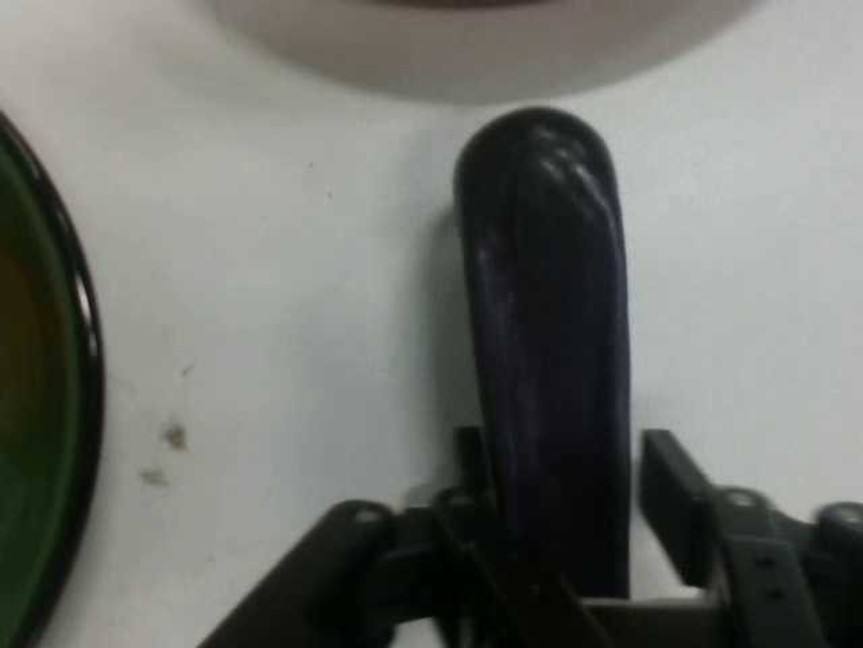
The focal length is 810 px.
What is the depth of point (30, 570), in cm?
20.6
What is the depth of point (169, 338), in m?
0.23
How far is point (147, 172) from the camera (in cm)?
23.5
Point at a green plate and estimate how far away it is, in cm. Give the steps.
Position in the image: (42, 405)
Edges: (51, 182), (51, 610)
Size in the image = 610 - 182 = 428 px
Actual size ≈ 11.1 cm
Depth = focal length × actual size / size in the image = 810 × 11.1 / 428 = 21.0 cm
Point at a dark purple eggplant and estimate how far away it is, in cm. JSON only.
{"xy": [546, 339], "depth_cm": 18.1}
